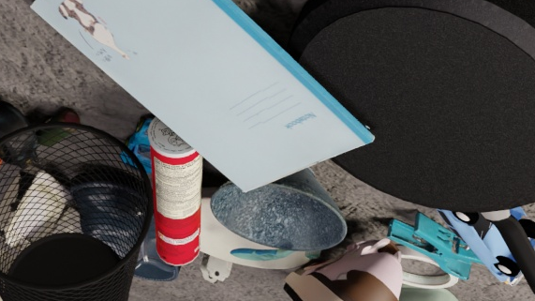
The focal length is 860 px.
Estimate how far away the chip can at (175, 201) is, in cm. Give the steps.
Opposite edges: (165, 123), (175, 266)
Actual size parallel to the image plane ≈ 14.6 cm
Size in pixels = sqrt((175 - 165)^2 + (266 - 123)^2) = 143 px
Depth = focal length * actual size / size in pixels = 860 * 14.6 / 143 = 87.8 cm
